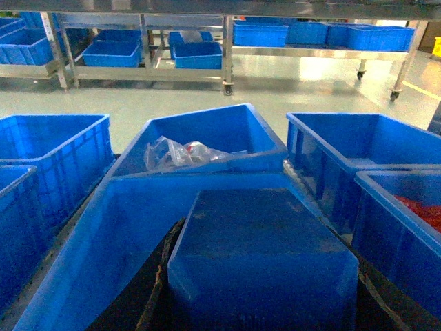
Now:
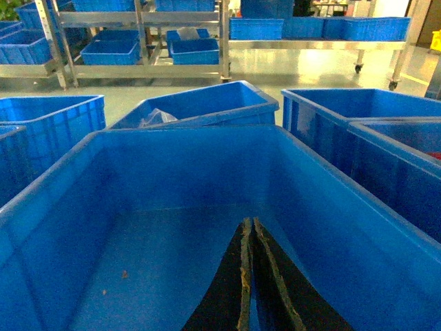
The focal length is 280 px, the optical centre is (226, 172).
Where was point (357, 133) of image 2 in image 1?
[365, 187]
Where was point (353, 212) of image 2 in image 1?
hidden
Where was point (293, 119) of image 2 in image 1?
[298, 145]
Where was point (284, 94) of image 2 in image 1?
[289, 119]
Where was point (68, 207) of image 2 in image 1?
[85, 274]
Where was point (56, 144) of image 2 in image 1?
[64, 175]
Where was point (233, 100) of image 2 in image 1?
[239, 123]
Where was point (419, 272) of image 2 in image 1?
out of view
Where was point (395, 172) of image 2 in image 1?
[402, 238]
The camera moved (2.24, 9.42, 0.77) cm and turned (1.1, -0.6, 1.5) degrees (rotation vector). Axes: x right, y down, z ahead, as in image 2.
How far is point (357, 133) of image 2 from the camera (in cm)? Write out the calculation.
Same point in image 1: (365, 187)
Lens distortion: small
Without the rotation = (365, 187) rotated by (-1.1, 0.6, -1.5) degrees = (369, 189)
Parallax in y = 189 - 133 = 56 px
Pixels from centre = 189 - 172 = 17 px
Depth = (focal length * move down - pixels from centre * move ahead) / parallax = (280 * 9.42 - 17 * 0.77) / 56 = (2637.6 - 13.09) / 56 = 2624.51 / 56 = 46.9 cm
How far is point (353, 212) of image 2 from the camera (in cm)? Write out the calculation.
Same point in image 1: hidden, so can't triangulate
Estimated depth: about 26.1 cm
